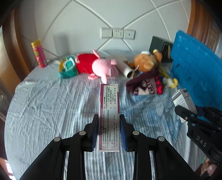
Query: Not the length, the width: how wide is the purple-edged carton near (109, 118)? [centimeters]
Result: roughly 2.6 centimeters
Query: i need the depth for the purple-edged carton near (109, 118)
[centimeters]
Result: roughly 10.8 centimeters
